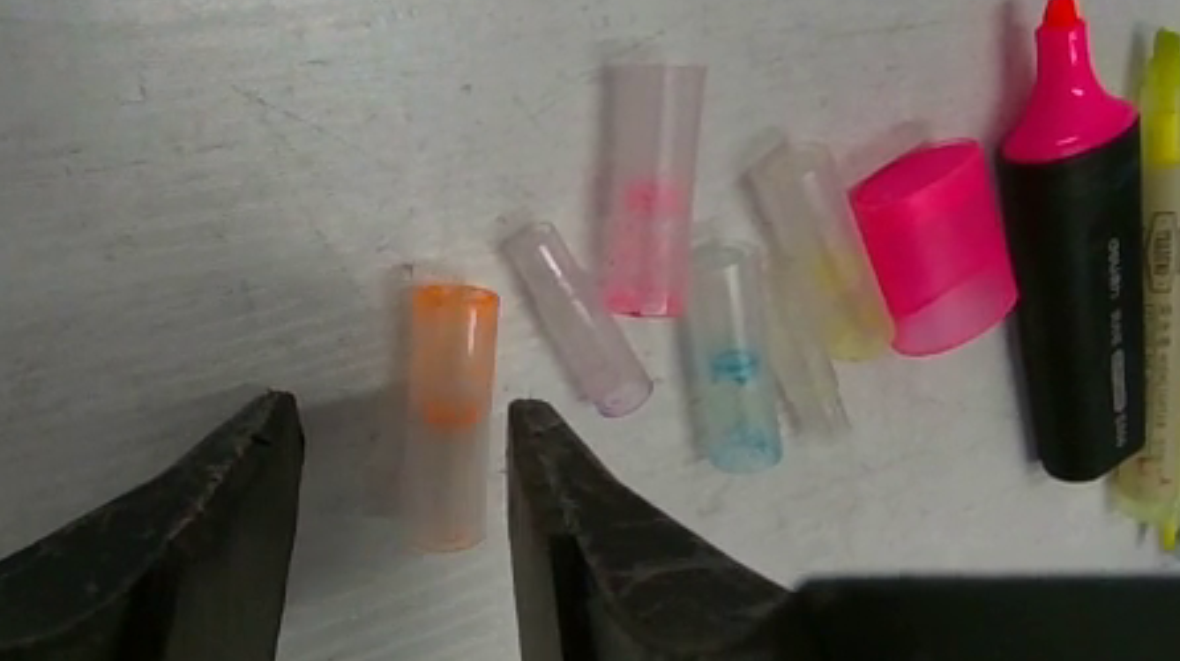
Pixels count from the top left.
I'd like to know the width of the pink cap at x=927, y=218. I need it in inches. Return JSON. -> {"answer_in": 0.9}
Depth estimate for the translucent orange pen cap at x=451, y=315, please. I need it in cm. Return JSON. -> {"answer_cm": 15.7}
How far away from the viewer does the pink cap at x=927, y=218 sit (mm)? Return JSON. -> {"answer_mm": 175}
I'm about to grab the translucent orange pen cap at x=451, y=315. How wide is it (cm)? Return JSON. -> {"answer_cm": 1.3}
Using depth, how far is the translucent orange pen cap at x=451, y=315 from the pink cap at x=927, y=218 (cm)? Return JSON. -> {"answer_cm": 8.5}
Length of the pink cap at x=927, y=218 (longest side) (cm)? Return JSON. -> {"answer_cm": 3.4}
